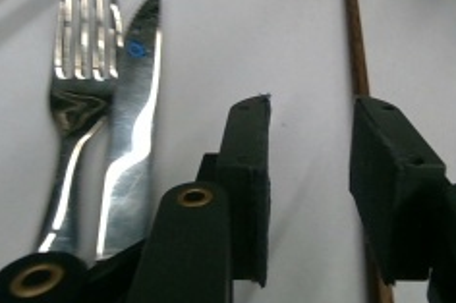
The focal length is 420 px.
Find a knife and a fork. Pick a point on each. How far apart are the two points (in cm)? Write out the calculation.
Knife: pixel (128, 178), depth ≈ 13.2 cm
Fork: pixel (91, 26), depth ≈ 16.2 cm
Gap in the image plane ≈ 5.9 cm
Depth gap = 16.2 - 13.2 = 3.0 cm
Straight-line distance = sqrt(gap in the image plane^2 + depth gap^2) = sqrt(5.9^2 + 3.0^2) = 6.6 cm
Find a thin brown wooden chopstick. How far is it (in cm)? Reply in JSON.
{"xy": [381, 296], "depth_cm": 12.9}
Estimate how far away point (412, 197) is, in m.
0.075
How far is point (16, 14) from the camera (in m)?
0.163
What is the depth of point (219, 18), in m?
0.181
